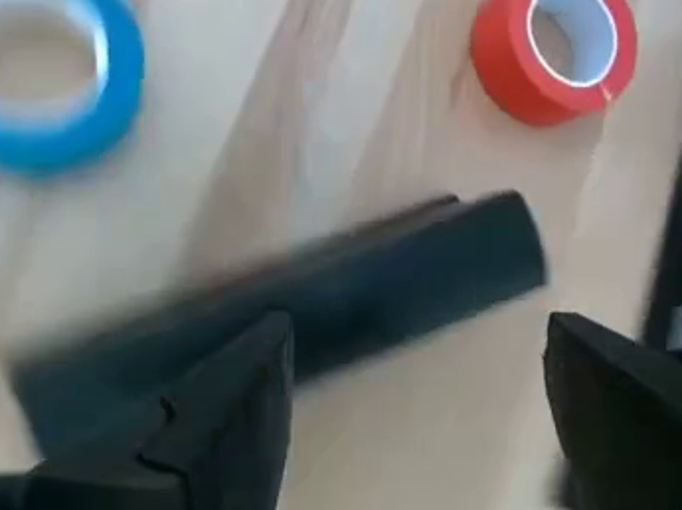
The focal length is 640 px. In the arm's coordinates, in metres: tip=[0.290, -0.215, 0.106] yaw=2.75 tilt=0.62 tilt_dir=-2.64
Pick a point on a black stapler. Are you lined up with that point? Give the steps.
Black stapler: pixel (309, 303)
Going straight down, the gripper lands at: (252, 316)
Offset right in the picture ~ 0.005 m
Offset up in the picture ~ 0.004 m
Picture right, in the arm's axes = (cos(yaw), sin(yaw)) = (cos(2.75), sin(2.75)) = (-0.924, 0.382)
Picture up, in the arm's axes = (-sin(yaw), cos(yaw)) = (-0.382, -0.924)
Move = offset right * picture right + offset up * picture up = 0.005 * (-0.924, 0.382) + 0.004 * (-0.382, -0.924) = (-0.006, -0.002) m
Target = tip + move = (0.290, -0.215) + (-0.006, -0.002) = (0.284, -0.217) m
Length of the move = sqrt((-0.006)**2 + (-0.002)**2) = 0.006 m
Lined up (within 0.02 m)? 0.006 < 0.02, so yes
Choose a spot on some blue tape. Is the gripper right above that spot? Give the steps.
Blue tape: pixel (16, 52)
Going straight down, the gripper lands at: (252, 316)
Offset right in the picture ~ -0.072 m
Offset up in the picture ~ 0.078 m
Picture right, in the arm's axes = (cos(yaw), sin(yaw)) = (cos(2.75), sin(2.75)) = (-0.924, 0.382)
Picture up, in the arm's axes = (-sin(yaw), cos(yaw)) = (-0.382, -0.924)
Move = offset right * picture right + offset up * picture up = -0.072 * (-0.924, 0.382) + 0.078 * (-0.382, -0.924) = (0.037, -0.100) m
Target = tip + move = (0.290, -0.215) + (0.037, -0.100) = (0.327, -0.315) m
Length of the move = sqrt(0.037**2 + (-0.100)**2) = 0.107 m
Lined up (within 0.02 m)? 0.107 >= 0.02, so no
